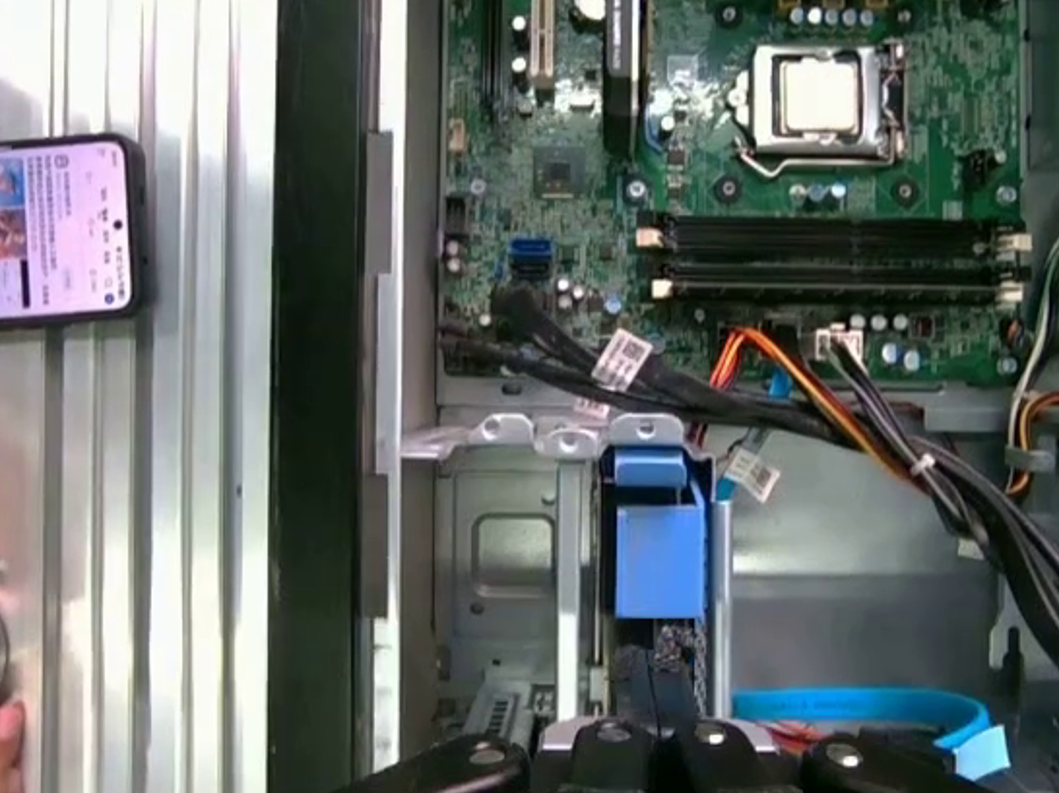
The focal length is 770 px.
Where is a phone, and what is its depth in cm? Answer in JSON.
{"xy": [49, 225], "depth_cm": 32.5}
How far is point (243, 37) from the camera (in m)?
0.341
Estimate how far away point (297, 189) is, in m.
0.164
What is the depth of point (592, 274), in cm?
32.0
